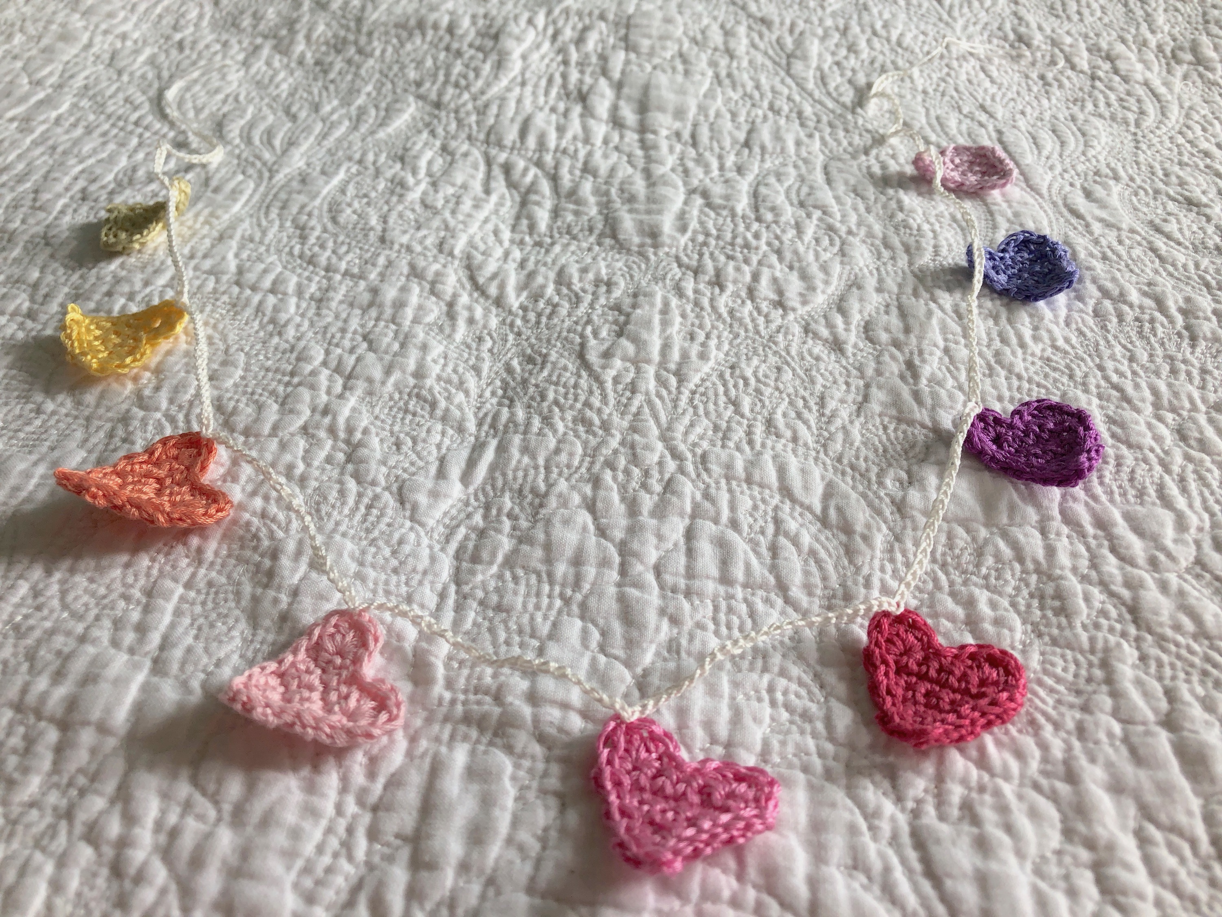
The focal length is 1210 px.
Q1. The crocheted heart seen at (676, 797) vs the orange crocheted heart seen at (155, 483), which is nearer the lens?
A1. the crocheted heart

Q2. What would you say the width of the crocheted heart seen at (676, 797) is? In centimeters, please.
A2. 3.4 centimeters

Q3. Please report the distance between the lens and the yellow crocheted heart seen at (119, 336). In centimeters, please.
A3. 29.6 centimeters

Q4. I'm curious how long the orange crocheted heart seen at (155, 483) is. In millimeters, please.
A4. 38 millimeters

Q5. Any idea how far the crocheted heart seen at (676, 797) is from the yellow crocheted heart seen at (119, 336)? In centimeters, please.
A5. 17.7 centimeters

